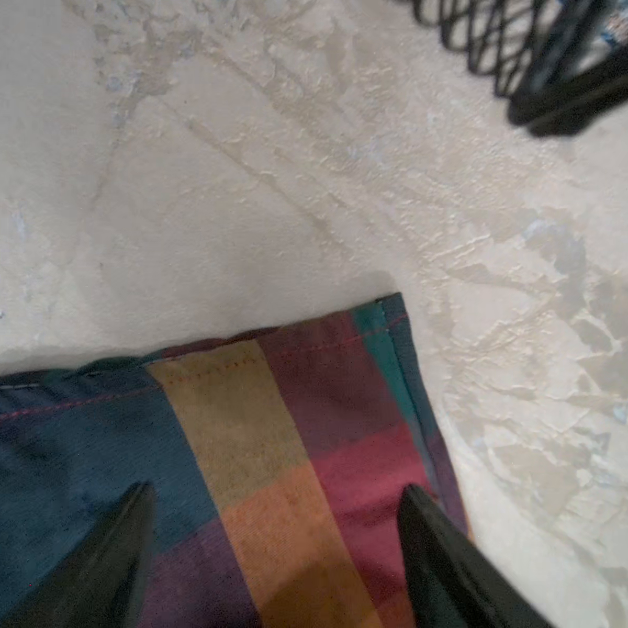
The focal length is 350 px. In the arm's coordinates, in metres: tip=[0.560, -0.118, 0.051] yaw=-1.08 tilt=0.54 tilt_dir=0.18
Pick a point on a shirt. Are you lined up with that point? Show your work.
Shirt: pixel (255, 435)
Where the gripper would land: (257, 466)
Gap right in the picture ≈ -0.002 m
Gap up in the picture ≈ 0.010 m
Picture right, in the arm's axes = (cos(yaw), sin(yaw)) = (cos(-1.08), sin(-1.08)) = (0.471, -0.882)
Picture up, in the arm's axes = (-sin(yaw), cos(yaw)) = (0.882, 0.471)
Move = gap right · picture right + gap up · picture up = -0.002 · (0.471, -0.882) + 0.010 · (0.882, 0.471) = (0.008, 0.006) m
Target = tip + move = (0.560, -0.118) + (0.008, 0.006) = (0.568, -0.112) m
Length of the move = √(0.008² + 0.006²) = 0.010 m
Lined up (within 0.02 m)? 0.010 < 0.02, so yes
